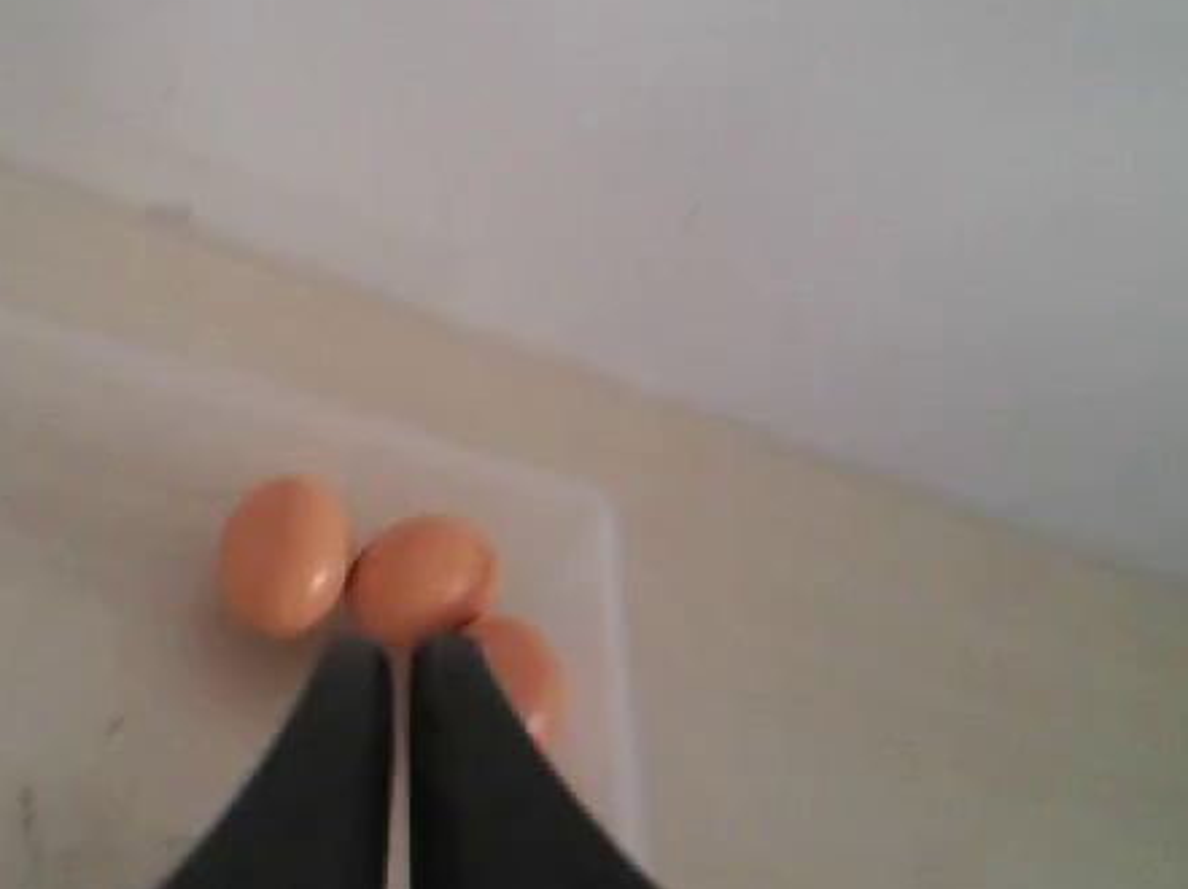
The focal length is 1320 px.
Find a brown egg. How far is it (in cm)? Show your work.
Position in the image: (284, 537)
Opposite edges: (222, 557), (351, 557)
Apparent size = 351 - 222 = 129 px
True size ≈ 4.3 cm
Depth = focal length * true size / apparent size = 1320 * 4.3 / 129 = 44.0 cm
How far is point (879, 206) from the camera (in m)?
0.55
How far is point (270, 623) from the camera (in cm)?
42.9
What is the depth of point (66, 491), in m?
0.48
